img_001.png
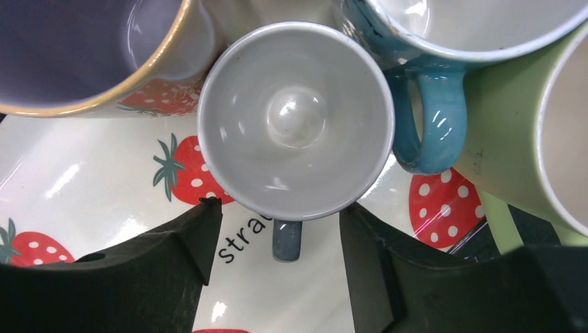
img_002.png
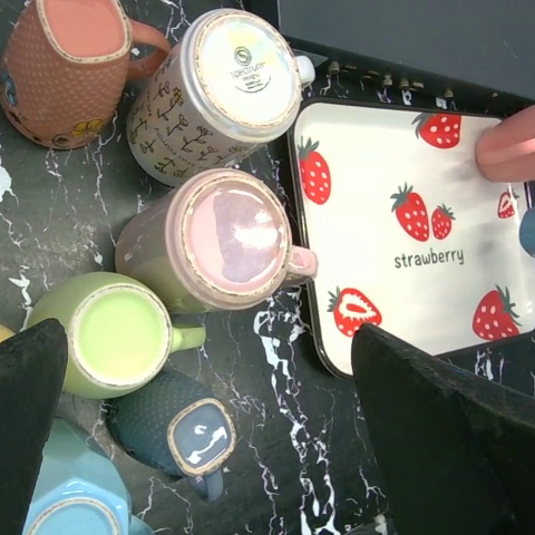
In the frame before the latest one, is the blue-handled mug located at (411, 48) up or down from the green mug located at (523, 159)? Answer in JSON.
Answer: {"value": "up"}
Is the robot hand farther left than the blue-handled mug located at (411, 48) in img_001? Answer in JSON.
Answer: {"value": true}
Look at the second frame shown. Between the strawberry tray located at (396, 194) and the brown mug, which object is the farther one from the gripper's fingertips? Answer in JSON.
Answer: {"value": "strawberry tray"}
